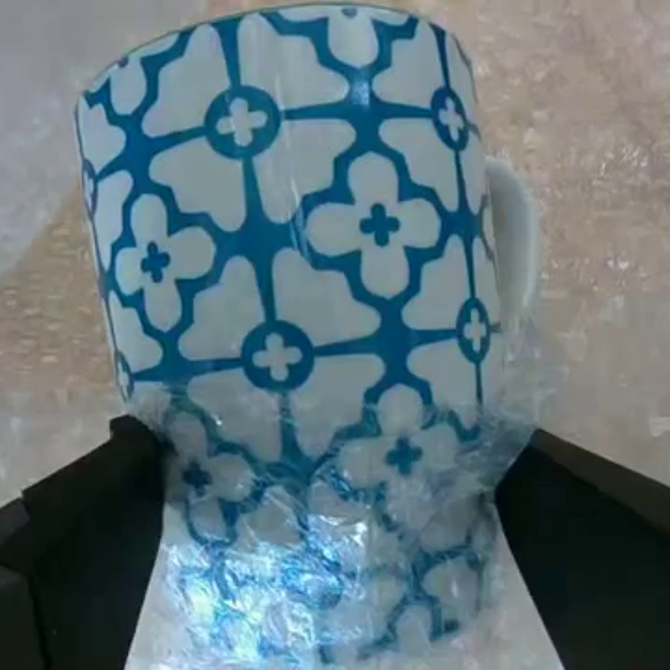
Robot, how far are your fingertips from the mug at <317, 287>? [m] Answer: Measured from the fingertips, the mug at <317, 287> is 0.033 metres away.
